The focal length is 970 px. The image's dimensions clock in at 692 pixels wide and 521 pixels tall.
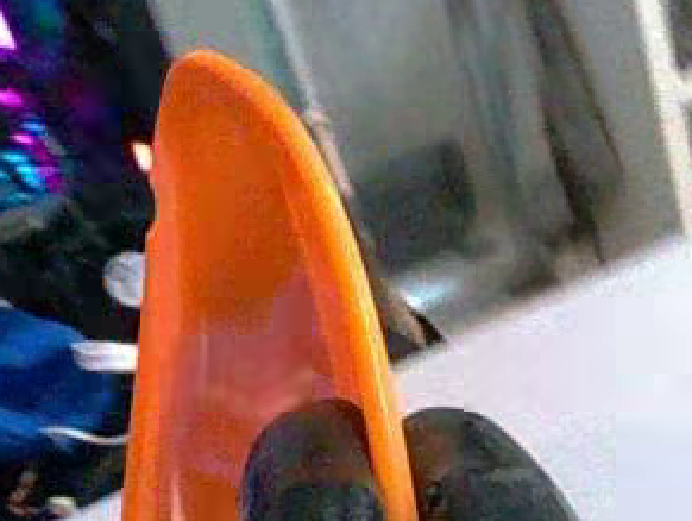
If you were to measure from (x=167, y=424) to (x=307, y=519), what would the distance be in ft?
0.415

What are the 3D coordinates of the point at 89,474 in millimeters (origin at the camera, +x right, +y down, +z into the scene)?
(-176, 147, 639)

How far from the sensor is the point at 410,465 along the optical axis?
0.078 metres

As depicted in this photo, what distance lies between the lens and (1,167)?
1042 millimetres

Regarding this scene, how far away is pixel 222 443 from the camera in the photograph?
0.571 ft

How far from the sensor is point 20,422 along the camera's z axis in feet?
2.162

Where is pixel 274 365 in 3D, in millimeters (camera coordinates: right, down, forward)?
(-12, 18, 159)

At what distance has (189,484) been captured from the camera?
7.17 inches

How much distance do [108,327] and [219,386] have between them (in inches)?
26.75

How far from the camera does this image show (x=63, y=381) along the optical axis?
0.712 m

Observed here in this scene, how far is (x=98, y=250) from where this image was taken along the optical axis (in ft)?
2.752

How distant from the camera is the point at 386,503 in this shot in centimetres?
7.3

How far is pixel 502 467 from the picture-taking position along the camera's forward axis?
7.4 centimetres

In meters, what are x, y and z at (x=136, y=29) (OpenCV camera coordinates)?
(-0.209, -0.228, 0.980)
